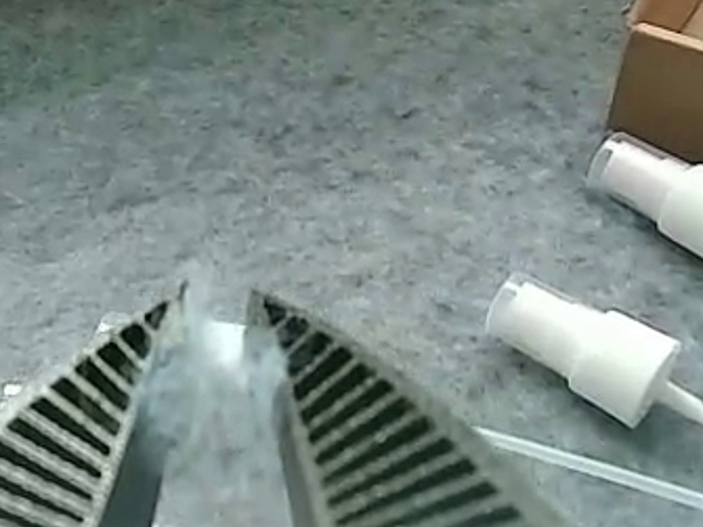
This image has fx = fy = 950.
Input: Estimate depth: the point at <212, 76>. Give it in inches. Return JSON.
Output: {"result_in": 12.7}
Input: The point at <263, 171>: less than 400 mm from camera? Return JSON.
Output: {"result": true}
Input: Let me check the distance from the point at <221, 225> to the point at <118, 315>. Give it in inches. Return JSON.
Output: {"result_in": 1.7}
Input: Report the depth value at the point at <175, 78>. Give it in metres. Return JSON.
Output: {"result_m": 0.320}
